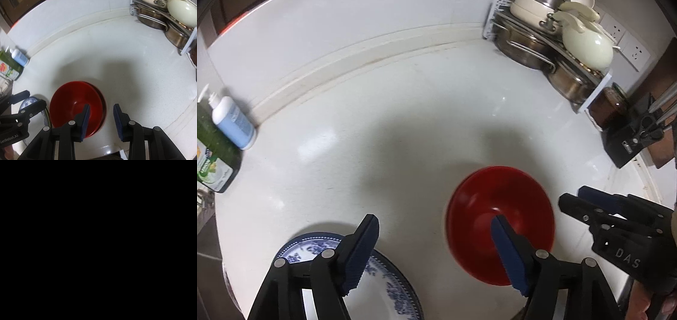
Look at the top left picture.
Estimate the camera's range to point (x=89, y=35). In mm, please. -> 368 mm
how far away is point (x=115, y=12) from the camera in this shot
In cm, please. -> 38.5 cm
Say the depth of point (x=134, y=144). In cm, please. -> 4.7 cm
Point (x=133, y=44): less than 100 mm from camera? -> No
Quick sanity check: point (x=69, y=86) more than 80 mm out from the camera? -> Yes
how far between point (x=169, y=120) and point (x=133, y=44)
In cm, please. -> 29.3 cm
